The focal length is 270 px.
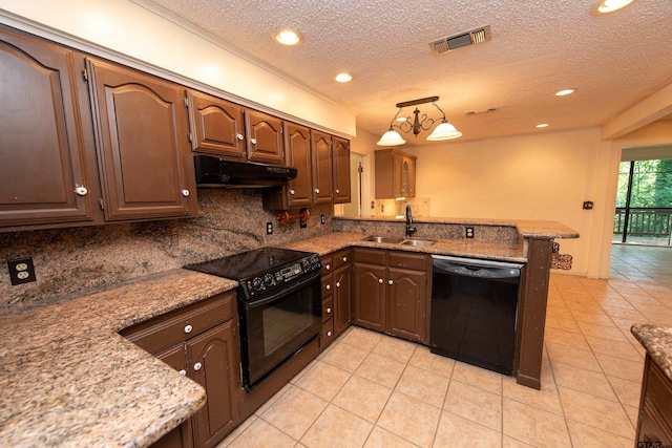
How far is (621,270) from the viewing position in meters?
4.60

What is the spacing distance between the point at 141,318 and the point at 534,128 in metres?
5.28

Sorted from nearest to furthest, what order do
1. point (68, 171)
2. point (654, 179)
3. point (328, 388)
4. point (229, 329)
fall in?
point (68, 171), point (229, 329), point (328, 388), point (654, 179)

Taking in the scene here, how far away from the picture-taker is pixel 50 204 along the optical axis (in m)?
1.15

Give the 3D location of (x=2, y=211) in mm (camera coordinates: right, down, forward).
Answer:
(-1298, -49, 1038)

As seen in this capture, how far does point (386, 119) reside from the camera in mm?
3494

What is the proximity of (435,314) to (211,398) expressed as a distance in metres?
1.76

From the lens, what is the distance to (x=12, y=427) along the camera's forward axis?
577 millimetres

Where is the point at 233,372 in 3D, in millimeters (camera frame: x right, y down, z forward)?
(-608, 886, 1584)

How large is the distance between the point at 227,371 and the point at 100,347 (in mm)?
788

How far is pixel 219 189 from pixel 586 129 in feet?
17.5

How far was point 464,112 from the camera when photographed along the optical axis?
3305 mm

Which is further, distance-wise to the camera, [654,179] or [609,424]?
[654,179]

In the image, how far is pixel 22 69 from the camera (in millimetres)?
1063

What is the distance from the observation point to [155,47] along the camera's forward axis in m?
1.44

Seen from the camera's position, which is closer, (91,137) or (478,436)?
(91,137)

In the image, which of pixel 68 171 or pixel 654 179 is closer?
pixel 68 171

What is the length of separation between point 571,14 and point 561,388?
2.42 meters

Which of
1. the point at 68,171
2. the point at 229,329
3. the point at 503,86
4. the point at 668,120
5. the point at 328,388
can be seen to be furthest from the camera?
the point at 668,120

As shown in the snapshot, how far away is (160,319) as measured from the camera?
124 cm

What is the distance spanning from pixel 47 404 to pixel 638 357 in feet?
12.1

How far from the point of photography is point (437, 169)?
210 inches

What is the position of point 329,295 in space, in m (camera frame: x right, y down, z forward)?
(-0.06, 0.65, 2.42)
